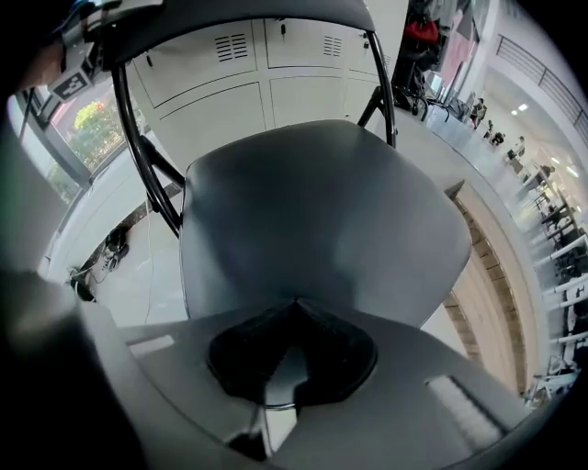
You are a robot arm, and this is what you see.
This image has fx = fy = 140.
[request] Range to pixel (412, 145)? I need it in centimeters.
[reply] 77.5 cm
[request] i need the depth for pixel (406, 136)
I need it in centimeters.
[reply] 77.4 cm
[request] Estimate the real-world distance between pixel (412, 145) and pixel (406, 136). I need it in centimeters.
[reply] 8.4 cm
[request] distance from camera to pixel (404, 123)? I need it in centimeters.
[reply] 72.3 cm
